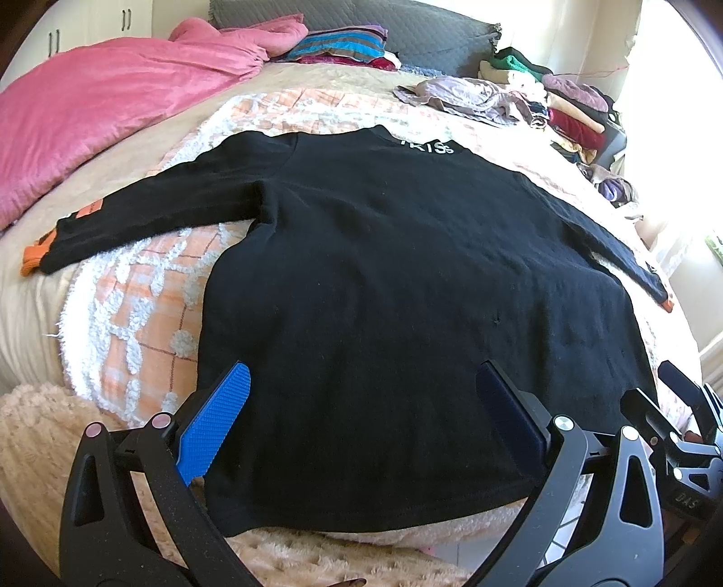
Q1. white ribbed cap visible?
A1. Nope.

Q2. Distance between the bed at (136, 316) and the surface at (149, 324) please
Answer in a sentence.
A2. The 3D distance between the bed at (136, 316) and the surface at (149, 324) comes to 16 mm.

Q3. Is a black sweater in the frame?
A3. Yep.

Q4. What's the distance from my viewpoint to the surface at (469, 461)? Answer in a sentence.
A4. The depth at the surface at (469, 461) is 132 mm.

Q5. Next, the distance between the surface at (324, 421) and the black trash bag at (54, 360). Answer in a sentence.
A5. I don't see the black trash bag anywhere in the frame.

